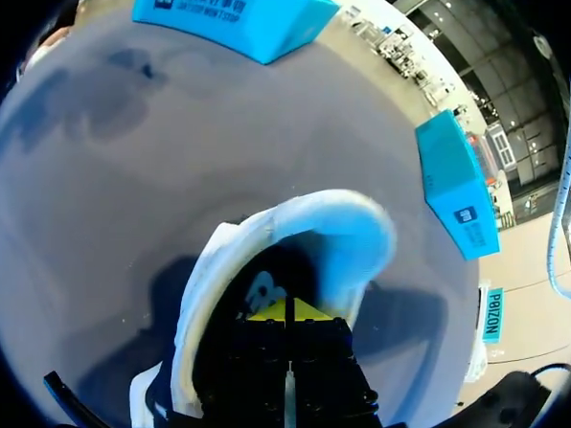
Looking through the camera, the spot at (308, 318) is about 7.8 cm away.
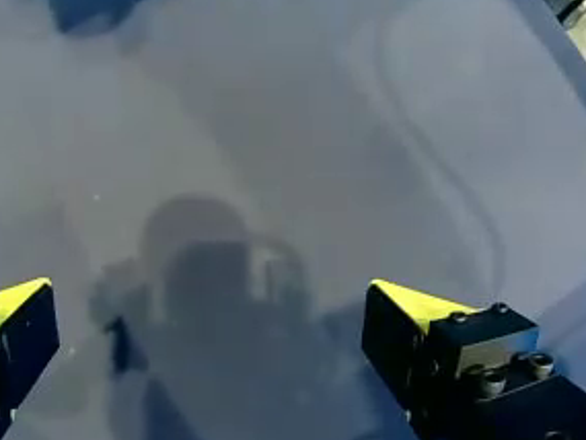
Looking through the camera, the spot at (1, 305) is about 8.2 cm away.
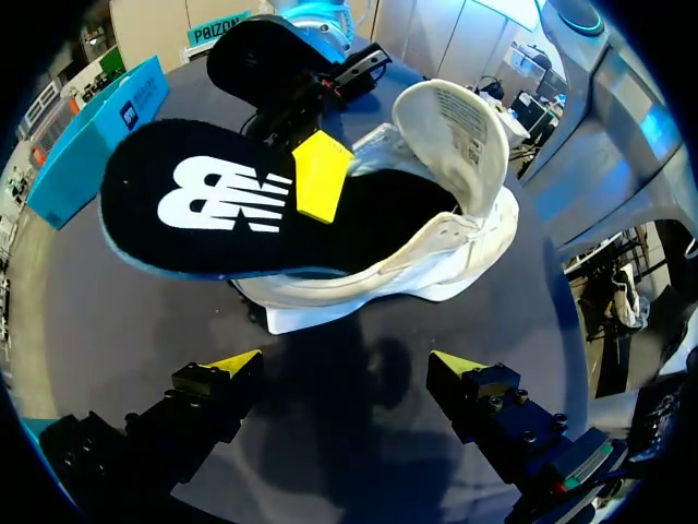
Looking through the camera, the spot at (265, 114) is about 13.3 cm away.
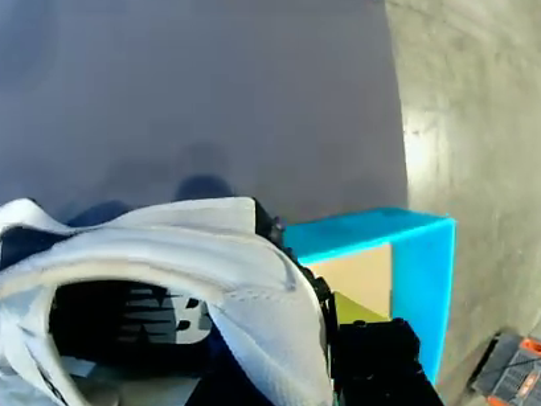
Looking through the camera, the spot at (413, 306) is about 40.0 cm away.
